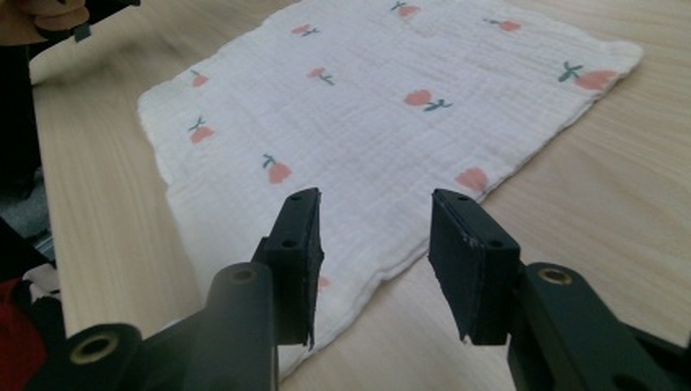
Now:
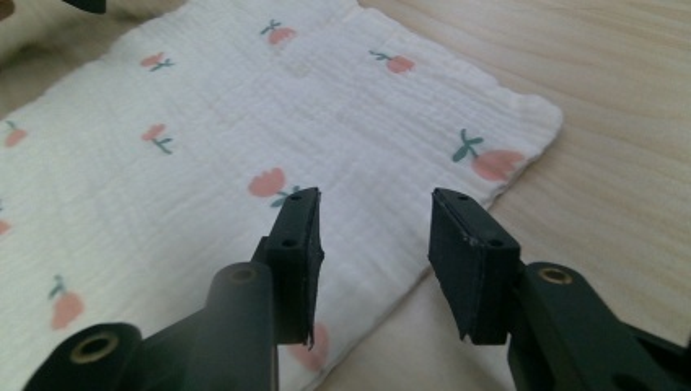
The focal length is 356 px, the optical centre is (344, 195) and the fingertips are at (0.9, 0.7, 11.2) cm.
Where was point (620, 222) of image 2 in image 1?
out of view
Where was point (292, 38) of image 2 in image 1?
[418, 12]
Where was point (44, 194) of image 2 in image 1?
[236, 112]
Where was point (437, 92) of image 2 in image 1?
[542, 41]
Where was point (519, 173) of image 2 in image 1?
[610, 86]
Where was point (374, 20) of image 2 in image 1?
out of view
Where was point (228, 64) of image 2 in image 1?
[367, 30]
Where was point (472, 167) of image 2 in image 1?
[574, 83]
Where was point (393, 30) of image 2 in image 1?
[500, 5]
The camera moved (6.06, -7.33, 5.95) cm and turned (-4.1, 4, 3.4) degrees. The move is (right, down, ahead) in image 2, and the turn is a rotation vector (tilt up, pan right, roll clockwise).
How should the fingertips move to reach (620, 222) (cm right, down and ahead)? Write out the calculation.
Match in image 1: out of view, so can't triangulate
Depth: about 11.9 cm
Right of the camera = (x - centre x) * depth / focal length = (620 - 344) * 11.9 / 356 = 9.2 cm
Down from the camera = (y - centre y) * depth / focal length = (222 - 195) * 11.9 / 356 = 0.9 cm
Offset = (right, down, depth) - fingertips = (9.2, 0.9, 11.9) - (0.9, 0.7, 11.2) = (8.3, 0.2, 0.7) cm
Between the fingers? no
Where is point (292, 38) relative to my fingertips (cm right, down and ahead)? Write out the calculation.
Match in image 1: (418, 12)
Lens distortion: small
Without the rotation = (418, 12) rotated by (4.1, -4, -3.4) degrees = (383, -23)
Disparity in x = 383 - 292 = 91 px
Pixels from centre = 383 - 344 = 39 px
Depth = (focal length * move right - pixels from centre * move ahead) / disparity = (356 * 6.06 - 39 * 5.95) / 91 = (2157.36 - 232.05) / 91 = 1925.31 / 91 = 21.2 cm
Right of the camera = (x - centre x) * depth / focal length = (292 - 344) * 21.2 / 356 = -3.1 cm
Down from the camera = (y - centre y) * depth / focal length = (38 - 195) * 21.2 / 356 = -9.3 cm
Offset = (right, down, depth) - fingertips = (-3.1, -9.3, 21.2) - (0.9, 0.7, 11.2) = (-4.0, -10.0, 10.0) cm
Between the fingers? no
